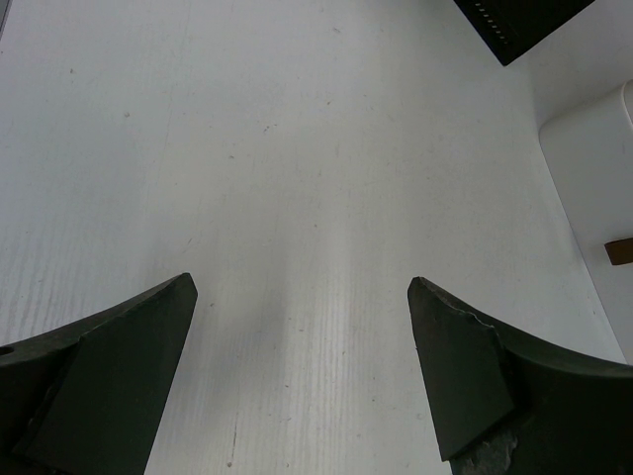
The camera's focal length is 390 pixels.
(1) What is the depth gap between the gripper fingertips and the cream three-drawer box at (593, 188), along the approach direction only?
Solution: 0.176 meters more.
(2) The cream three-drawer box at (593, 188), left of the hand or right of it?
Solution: I'd say right.
